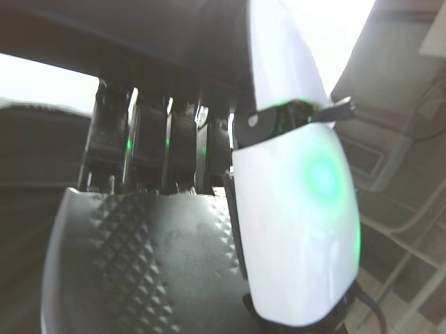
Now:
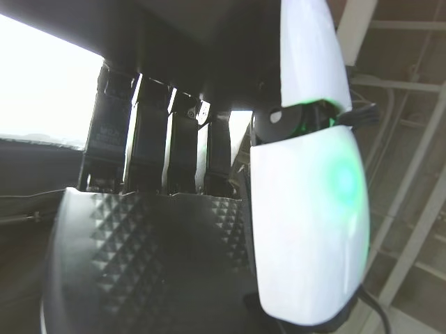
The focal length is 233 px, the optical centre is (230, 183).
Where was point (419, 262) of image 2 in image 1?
out of view
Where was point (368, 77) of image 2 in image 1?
out of view
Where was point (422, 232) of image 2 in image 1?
out of view
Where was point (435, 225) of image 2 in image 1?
out of view
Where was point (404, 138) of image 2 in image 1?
out of view
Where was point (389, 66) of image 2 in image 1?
out of view
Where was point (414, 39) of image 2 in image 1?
out of view
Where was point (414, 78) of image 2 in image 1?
out of view
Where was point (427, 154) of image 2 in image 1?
out of view
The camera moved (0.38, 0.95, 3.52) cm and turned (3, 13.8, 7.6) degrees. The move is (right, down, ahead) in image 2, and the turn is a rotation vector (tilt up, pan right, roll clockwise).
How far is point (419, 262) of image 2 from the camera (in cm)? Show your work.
Same point in image 1: out of view, so can't triangulate
Depth: about 191.7 cm
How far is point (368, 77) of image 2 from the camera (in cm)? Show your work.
Same point in image 1: out of view, so can't triangulate
Depth: about 184.8 cm
